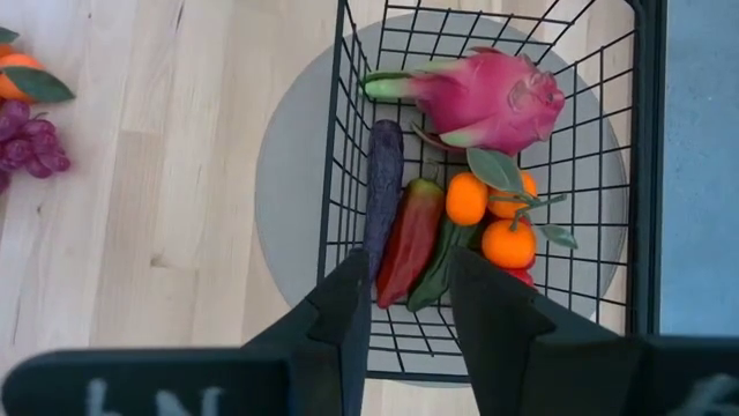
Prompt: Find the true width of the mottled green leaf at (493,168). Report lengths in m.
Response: About 0.049 m across.

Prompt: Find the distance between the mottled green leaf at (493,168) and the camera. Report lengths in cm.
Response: Looks like 29.6 cm.

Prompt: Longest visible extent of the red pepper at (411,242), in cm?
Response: I'd put the red pepper at (411,242) at 11.7 cm.

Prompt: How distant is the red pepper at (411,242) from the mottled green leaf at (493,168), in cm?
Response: 9.6 cm or so.

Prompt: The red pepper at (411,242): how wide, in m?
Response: About 0.040 m, judging by the image.

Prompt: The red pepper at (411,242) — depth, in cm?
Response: The red pepper at (411,242) sits about 34.0 cm away.

